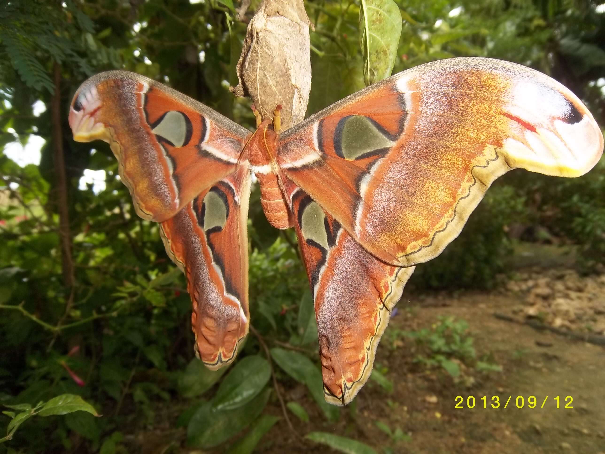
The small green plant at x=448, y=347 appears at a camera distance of 41.1 in.
